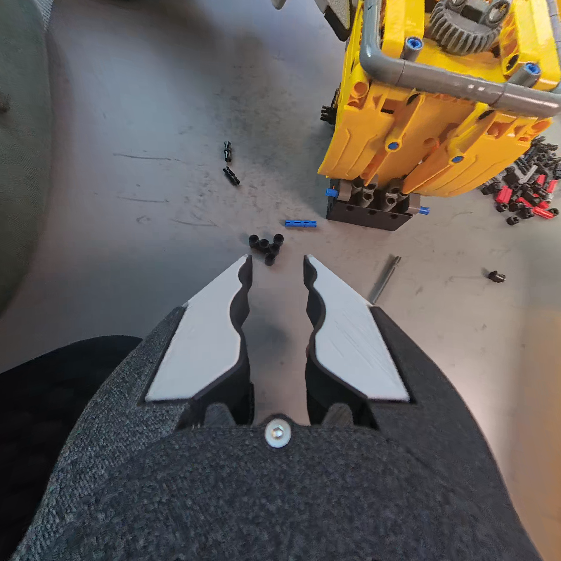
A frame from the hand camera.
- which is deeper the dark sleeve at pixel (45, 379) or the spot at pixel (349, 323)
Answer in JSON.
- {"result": "dark sleeve at pixel (45, 379)"}
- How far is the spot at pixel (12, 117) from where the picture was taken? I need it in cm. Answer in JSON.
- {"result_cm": 14.6}
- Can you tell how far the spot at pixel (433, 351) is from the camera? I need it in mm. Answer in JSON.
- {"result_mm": 170}
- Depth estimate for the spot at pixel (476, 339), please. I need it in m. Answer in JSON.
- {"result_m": 0.175}
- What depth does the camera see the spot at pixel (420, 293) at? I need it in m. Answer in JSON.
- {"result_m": 0.179}
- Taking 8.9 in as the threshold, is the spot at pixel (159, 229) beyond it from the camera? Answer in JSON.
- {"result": false}
